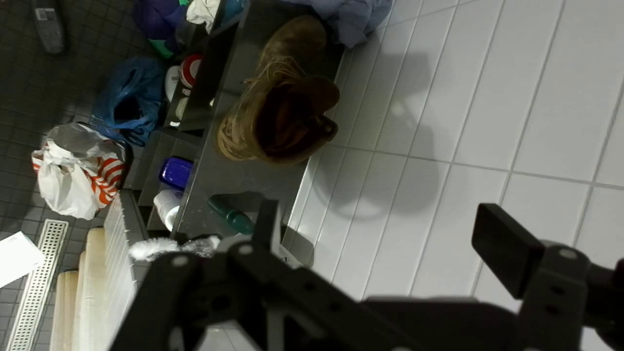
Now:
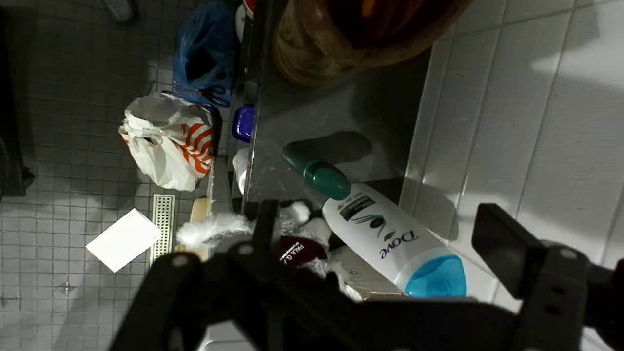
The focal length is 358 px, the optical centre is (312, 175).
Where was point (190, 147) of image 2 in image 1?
[100, 178]
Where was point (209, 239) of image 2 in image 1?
[152, 255]
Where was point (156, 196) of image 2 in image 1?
[48, 221]
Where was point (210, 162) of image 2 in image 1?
[115, 194]
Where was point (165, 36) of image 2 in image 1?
[92, 74]
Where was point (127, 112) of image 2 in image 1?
[50, 140]
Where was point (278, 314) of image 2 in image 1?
on the gripper
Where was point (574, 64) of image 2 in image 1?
[371, 178]
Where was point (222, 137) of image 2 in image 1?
[130, 172]
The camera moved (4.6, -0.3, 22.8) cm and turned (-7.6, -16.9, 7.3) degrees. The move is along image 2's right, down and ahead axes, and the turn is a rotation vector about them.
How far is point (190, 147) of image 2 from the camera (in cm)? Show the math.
Same point in image 1: (100, 178)
Lens distortion: small
Without the rotation = (100, 178) rotated by (7.6, 16.9, -7.3) degrees = (223, 150)
Parallax in x = 223 - 190 = 33 px
Pixels from centre = 223 - 312 = -89 px
Depth = (focal length × move right - pixels from centre × move ahead) / parallax = (358 × 4.6 - (-89) × 22.8) / 33 = (1646.8 - (-2029.2)) / 33 = 3676 / 33 = 111.4 cm
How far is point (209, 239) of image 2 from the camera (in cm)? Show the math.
Same point in image 1: (152, 255)
Lens distortion: small
Without the rotation = (152, 255) rotated by (7.6, 16.9, -7.3) degrees = (276, 213)
Parallax in x = 276 - 209 = 67 px
Pixels from centre = 276 - 312 = -36 px
Depth = (focal length × move right - pixels from centre × move ahead) / parallax = (358 × 4.6 - (-36) × 22.8) / 67 = (1646.8 - (-820.8)) / 67 = 2467.6 / 67 = 36.8 cm
